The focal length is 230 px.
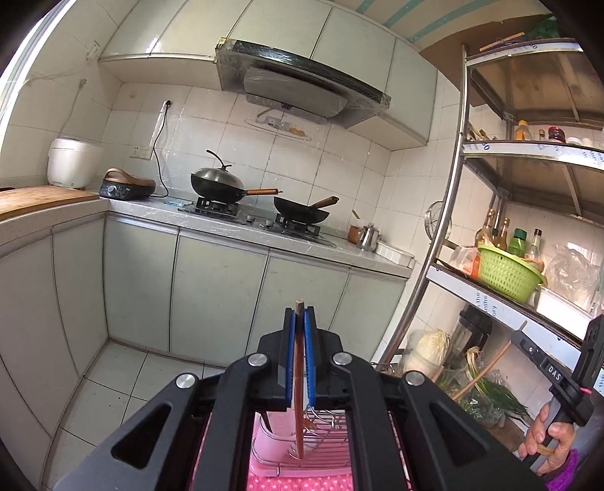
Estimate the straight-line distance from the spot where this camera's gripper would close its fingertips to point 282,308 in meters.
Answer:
0.967

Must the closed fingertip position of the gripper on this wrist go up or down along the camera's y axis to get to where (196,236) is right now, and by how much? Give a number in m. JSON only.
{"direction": "up", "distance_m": 0.116}

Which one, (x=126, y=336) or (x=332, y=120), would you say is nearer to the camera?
(x=126, y=336)

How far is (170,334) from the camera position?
976mm

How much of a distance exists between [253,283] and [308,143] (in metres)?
0.996

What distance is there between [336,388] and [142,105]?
1.801 m

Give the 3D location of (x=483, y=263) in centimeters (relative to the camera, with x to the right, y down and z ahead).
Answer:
(44.0, 1.7, 43.5)

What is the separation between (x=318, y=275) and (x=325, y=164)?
2.722 ft

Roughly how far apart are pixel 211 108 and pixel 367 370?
5.292 feet

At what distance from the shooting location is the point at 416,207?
124.2 centimetres

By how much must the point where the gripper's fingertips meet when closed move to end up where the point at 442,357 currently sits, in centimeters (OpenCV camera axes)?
(43.5, 27.4, 43.7)

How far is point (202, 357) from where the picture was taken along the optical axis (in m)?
1.054

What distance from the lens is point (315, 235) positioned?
4.029 ft

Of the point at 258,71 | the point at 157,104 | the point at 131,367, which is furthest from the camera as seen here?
the point at 157,104

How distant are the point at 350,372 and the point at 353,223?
1.643 metres

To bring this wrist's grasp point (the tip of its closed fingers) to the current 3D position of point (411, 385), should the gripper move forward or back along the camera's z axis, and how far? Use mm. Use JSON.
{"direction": "back", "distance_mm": 70}

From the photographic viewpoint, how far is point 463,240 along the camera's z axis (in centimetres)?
88.8

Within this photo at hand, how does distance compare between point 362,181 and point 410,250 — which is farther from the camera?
point 362,181

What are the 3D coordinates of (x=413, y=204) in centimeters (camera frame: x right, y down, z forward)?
(68.4, -31.5, 127.3)

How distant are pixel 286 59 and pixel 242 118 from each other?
581 mm

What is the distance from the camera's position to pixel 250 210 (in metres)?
1.422

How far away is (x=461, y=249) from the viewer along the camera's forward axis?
1.879 feet

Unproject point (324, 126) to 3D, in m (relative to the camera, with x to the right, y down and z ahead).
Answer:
(0.164, -0.886, 1.405)

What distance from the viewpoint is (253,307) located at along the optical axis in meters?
1.034

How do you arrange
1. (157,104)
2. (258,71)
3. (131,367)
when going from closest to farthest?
(131,367) → (258,71) → (157,104)

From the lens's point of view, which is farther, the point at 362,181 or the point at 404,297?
the point at 362,181

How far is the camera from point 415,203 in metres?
1.256
